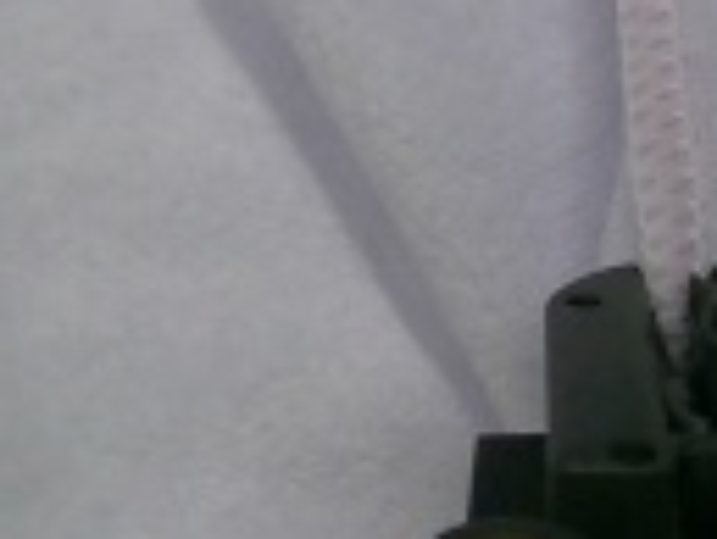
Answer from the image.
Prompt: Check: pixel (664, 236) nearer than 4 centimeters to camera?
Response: No

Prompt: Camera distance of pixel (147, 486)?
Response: ~10.9 centimeters

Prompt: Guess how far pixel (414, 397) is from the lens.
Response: ~11.0 centimeters

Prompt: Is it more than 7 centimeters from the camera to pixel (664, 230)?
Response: Yes

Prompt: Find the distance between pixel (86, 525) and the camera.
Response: ~10.8 centimeters

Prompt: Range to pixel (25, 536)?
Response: ~10.9 centimeters

